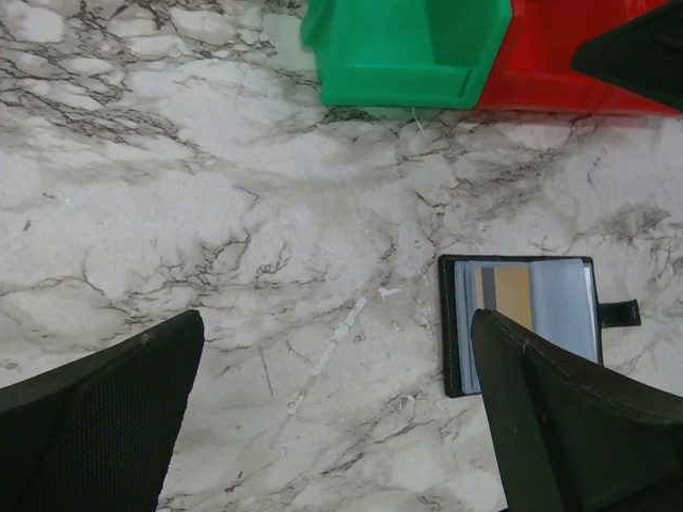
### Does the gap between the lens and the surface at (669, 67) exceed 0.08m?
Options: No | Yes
Yes

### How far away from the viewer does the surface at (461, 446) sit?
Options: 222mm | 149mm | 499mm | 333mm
333mm

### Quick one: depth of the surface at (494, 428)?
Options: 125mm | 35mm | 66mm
125mm

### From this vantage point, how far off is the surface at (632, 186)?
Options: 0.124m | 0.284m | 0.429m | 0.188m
0.429m

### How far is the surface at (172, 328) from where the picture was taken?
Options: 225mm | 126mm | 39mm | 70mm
126mm

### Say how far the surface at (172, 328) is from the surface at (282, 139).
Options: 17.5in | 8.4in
8.4in

